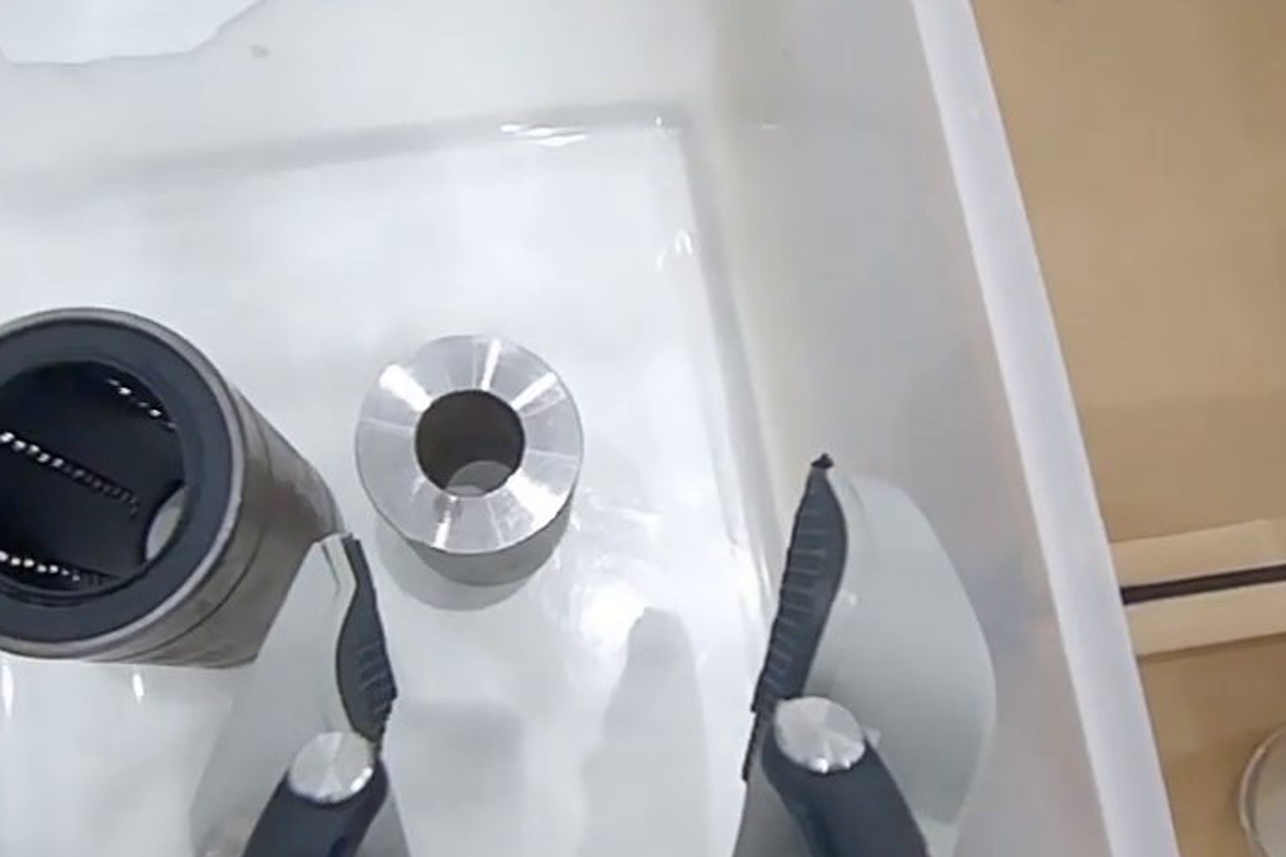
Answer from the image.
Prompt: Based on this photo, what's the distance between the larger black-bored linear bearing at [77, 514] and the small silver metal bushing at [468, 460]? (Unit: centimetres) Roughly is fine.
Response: Estimated: 7 centimetres.

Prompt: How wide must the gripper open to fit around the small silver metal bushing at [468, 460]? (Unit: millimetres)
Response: Something like 41 millimetres.

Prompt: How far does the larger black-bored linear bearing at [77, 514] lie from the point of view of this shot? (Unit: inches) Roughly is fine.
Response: Roughly 6 inches.

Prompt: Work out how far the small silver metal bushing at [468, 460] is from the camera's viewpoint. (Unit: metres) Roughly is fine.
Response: Roughly 0.16 metres.

